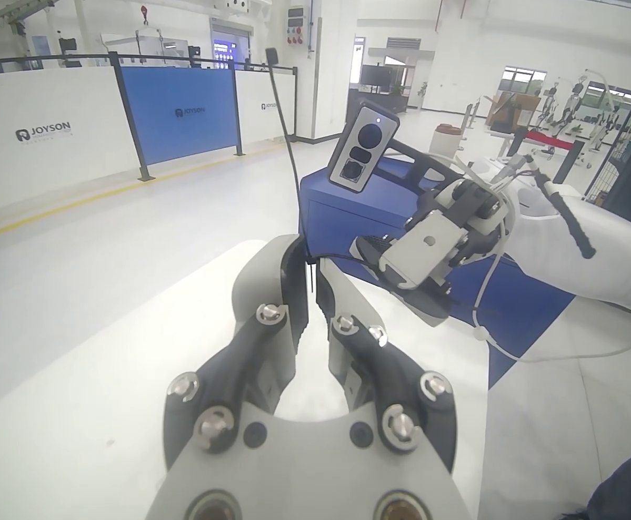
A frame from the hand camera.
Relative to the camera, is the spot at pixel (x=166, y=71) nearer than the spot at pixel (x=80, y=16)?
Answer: yes
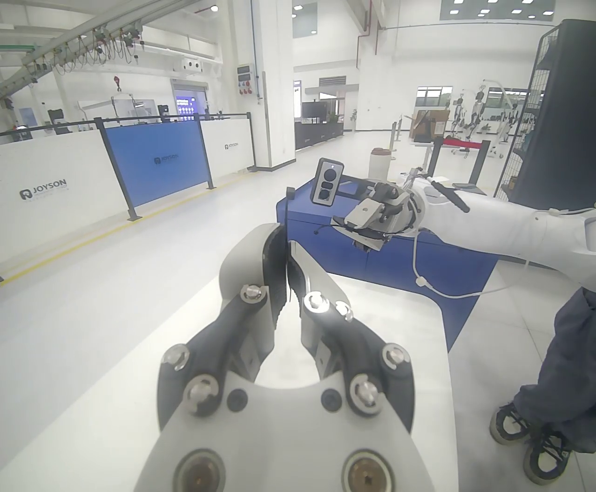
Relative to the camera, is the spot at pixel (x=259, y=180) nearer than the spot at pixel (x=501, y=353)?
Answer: no
